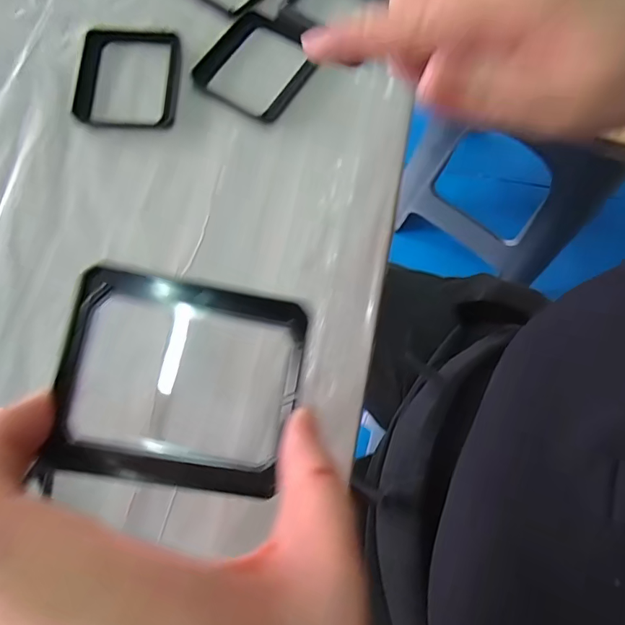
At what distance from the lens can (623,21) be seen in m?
0.144

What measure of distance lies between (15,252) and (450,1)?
272 mm

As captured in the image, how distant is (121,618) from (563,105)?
7.77 inches

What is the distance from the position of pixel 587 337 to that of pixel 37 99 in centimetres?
37.8

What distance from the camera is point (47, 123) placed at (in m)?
0.304

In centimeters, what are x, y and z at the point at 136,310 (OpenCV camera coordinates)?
(-6.2, -0.1, 15.8)

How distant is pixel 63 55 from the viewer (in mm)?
323

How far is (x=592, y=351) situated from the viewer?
0.213 m

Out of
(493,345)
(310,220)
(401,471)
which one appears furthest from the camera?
(493,345)

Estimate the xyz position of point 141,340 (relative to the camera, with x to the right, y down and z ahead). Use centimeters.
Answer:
(-6.0, 1.0, 15.7)

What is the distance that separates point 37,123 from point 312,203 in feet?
0.645

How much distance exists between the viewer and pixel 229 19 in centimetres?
33.7

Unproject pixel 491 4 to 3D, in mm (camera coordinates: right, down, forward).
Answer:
(60, -104, 151)

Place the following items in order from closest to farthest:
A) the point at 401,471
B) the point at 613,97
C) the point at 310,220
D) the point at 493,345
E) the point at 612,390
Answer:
the point at 613,97, the point at 612,390, the point at 310,220, the point at 401,471, the point at 493,345

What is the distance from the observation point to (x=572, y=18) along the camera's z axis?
5.77 inches

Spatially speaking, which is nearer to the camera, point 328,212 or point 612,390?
point 612,390

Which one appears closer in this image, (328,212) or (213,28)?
(328,212)

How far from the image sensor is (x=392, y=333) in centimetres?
42.5

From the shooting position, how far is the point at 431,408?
0.338 metres

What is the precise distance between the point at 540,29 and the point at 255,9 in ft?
0.852

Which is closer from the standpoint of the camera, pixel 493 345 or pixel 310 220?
pixel 310 220

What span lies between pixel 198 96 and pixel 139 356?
0.765 ft

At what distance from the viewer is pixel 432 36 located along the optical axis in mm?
157
